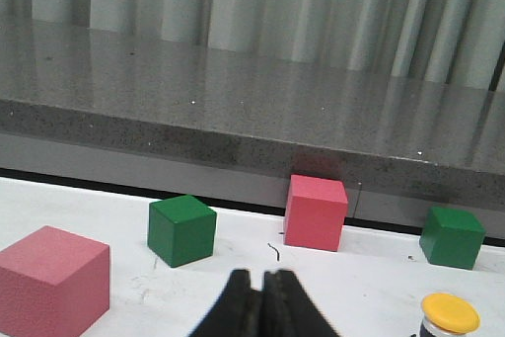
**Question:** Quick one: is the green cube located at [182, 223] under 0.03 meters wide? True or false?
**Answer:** false

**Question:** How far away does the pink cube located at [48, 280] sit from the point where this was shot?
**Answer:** 32.2 centimeters

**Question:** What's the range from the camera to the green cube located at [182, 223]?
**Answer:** 44.4 centimeters

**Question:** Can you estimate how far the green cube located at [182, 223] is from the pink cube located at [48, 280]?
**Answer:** 14.3 centimeters

